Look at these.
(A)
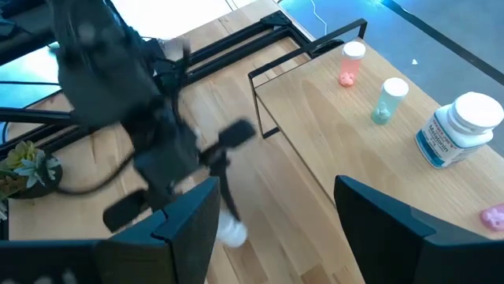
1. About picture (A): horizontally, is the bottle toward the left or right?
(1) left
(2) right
(2)
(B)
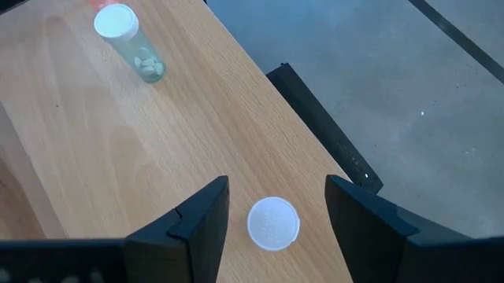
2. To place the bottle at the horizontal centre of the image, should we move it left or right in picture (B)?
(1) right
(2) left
(1)
